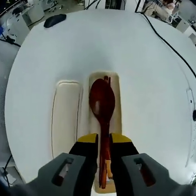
Say the depth of the dark red wooden spoon near (102, 104). In cm, please.
=> About 12.2 cm.
Say the depth of point (106, 87). In cm, please.
=> About 12.5 cm.
Say the depth of point (55, 79). In cm, please.
=> About 16.2 cm.
Say the depth of point (39, 61). In cm, please.
=> About 17.5 cm.
